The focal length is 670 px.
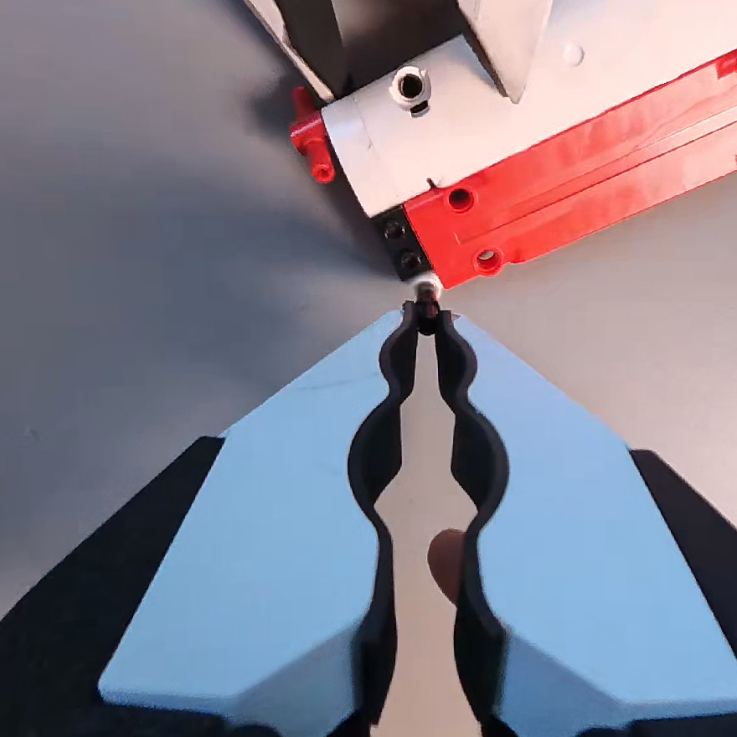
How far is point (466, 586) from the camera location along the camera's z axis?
7.4 centimetres

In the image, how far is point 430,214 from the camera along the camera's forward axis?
0.150 metres

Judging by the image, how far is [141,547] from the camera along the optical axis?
0.082 metres

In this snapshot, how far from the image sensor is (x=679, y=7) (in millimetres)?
126

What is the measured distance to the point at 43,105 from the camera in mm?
170

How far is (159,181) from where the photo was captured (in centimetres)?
17.1

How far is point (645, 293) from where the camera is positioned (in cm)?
16.1

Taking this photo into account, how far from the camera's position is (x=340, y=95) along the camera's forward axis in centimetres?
14.7

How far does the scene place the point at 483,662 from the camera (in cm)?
7.2
